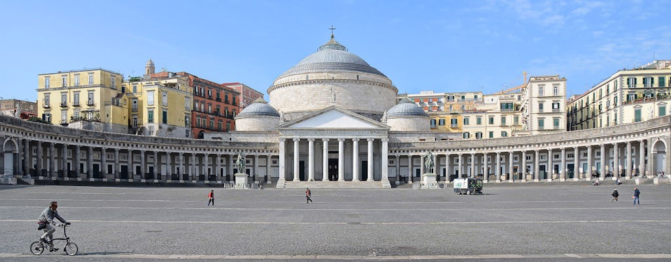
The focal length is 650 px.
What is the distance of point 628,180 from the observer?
65.2 metres

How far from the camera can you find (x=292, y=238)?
23.7 meters

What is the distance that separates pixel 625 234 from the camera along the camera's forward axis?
2433 centimetres

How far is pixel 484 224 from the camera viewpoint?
28.7 m

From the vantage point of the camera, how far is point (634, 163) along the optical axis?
72.6 meters

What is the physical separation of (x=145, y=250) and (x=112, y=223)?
9.45 metres

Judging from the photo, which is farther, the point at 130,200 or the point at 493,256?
the point at 130,200

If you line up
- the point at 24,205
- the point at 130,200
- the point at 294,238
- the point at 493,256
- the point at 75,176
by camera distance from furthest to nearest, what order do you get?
the point at 75,176, the point at 130,200, the point at 24,205, the point at 294,238, the point at 493,256

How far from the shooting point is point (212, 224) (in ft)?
94.7

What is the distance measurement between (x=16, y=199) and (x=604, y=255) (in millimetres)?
36454

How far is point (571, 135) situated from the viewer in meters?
79.2

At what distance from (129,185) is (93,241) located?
185ft

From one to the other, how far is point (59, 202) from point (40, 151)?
30105mm

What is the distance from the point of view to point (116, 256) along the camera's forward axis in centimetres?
1909

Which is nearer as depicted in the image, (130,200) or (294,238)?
(294,238)

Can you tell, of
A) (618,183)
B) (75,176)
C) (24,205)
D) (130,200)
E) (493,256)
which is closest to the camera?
(493,256)

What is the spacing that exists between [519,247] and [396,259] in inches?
184

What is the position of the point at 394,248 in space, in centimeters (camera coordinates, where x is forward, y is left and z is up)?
(2095, -192, -380)

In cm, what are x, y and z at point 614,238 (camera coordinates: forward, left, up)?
(2319, -996, -383)

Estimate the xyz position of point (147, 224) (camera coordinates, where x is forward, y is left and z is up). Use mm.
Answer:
(28531, 8284, -4106)

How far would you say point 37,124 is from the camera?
68.2 m

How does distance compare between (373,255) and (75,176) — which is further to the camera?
(75,176)

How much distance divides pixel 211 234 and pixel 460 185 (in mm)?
37507
